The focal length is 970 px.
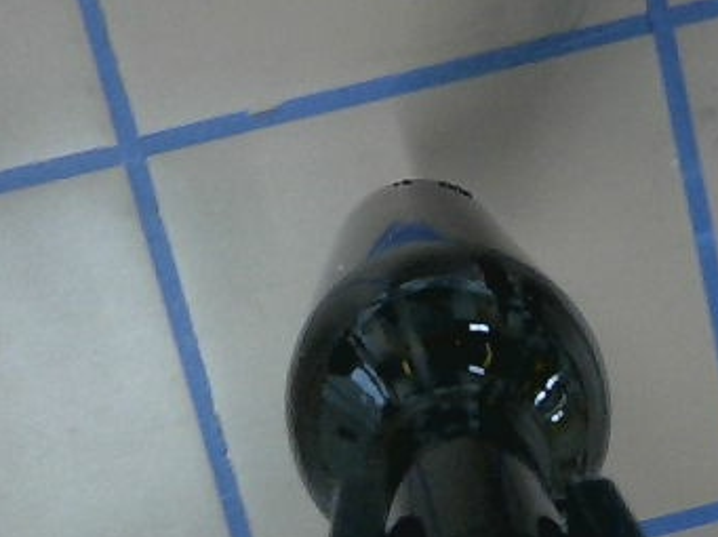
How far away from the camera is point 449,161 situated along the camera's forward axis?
43.8 centimetres

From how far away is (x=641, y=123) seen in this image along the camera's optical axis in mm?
434

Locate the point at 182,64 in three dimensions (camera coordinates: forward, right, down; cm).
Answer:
(42.8, -7.8, -9.0)

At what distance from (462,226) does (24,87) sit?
252mm

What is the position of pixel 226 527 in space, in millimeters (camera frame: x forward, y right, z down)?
(478, -62, 121)

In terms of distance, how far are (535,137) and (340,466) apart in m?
0.262

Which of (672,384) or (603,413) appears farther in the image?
(672,384)

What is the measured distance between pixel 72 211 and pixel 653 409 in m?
0.285

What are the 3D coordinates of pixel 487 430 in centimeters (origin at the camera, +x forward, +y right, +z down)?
(17.4, 2.3, 2.8)

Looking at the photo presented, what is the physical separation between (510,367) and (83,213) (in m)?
0.293

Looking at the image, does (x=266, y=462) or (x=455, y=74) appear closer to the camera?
(x=455, y=74)

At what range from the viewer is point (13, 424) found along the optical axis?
465 millimetres

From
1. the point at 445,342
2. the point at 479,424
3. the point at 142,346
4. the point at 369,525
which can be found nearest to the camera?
the point at 369,525

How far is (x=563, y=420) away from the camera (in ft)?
0.662

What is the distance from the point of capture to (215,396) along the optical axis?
0.463m

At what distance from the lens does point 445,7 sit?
422mm

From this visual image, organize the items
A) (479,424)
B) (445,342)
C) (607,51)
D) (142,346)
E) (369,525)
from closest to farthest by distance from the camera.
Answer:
1. (369,525)
2. (479,424)
3. (445,342)
4. (607,51)
5. (142,346)

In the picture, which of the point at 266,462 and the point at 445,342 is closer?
the point at 445,342

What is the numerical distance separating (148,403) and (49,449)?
0.166ft

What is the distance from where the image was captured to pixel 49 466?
0.470 m

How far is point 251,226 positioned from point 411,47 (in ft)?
0.355

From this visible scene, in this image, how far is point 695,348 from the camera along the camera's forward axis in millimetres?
459

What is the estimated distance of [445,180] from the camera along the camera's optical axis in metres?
0.440
